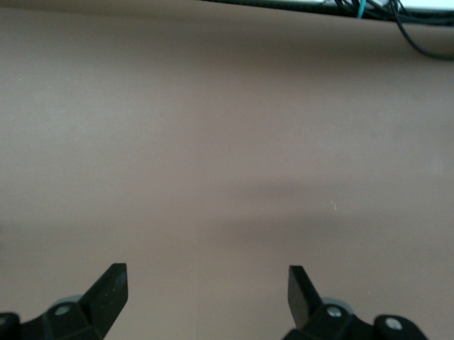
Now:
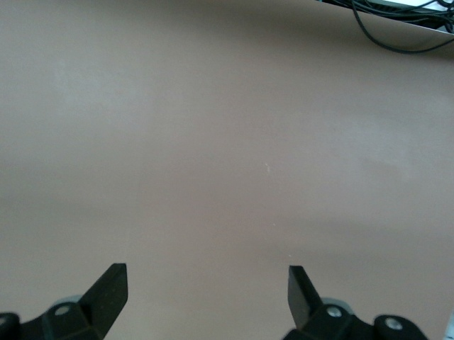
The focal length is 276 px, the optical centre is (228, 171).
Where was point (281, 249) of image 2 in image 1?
[361, 288]
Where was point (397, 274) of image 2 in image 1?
out of view
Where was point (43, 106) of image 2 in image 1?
[74, 186]
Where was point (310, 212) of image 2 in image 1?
[384, 243]
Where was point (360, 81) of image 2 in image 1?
[414, 97]
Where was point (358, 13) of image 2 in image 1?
[403, 25]
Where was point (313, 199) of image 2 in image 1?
[385, 228]
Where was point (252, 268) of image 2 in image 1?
hidden
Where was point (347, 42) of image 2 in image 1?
[395, 58]
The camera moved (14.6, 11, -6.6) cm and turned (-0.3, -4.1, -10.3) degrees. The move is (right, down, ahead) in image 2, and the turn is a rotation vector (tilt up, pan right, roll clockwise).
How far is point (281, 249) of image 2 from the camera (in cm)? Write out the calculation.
Match in image 1: (361, 288)
Lens distortion: small
Without the rotation = (361, 288) rotated by (0.3, 4.1, 10.3) degrees = (362, 315)
Parallax in x = 362 − 281 = 81 px
Pixels from centre = 362 − 228 = 134 px
Depth = (focal length × move right − pixels from centre × move ahead) ÷ parallax = (276 × 14.6 − 134 × (-6.6)) ÷ 81 = (4029.6 − (-884.4)) ÷ 81 = 4914 ÷ 81 = 60.7 cm
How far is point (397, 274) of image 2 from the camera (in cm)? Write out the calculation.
Match in image 1: out of view, so can't triangulate
Depth ≈ 61.5 cm
